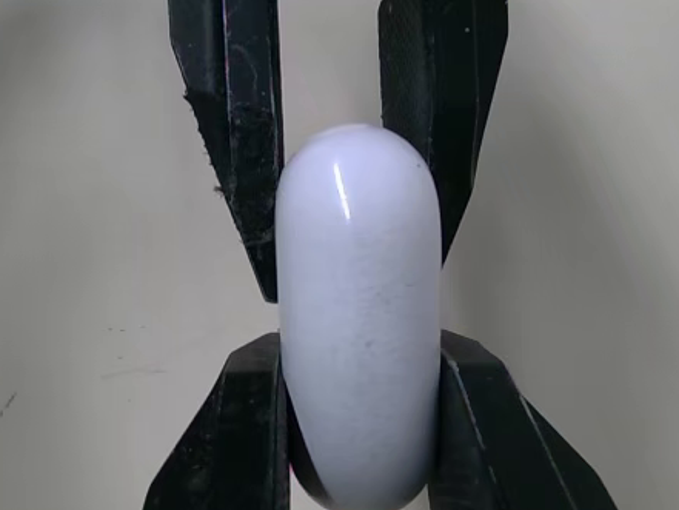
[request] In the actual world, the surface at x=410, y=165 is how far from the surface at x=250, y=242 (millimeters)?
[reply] 28
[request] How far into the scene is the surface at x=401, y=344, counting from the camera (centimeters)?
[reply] 6.9
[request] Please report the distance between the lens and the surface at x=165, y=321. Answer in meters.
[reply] 0.200
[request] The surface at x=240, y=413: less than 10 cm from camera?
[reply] yes
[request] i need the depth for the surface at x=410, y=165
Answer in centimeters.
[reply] 7.0
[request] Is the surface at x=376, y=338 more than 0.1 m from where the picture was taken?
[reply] no
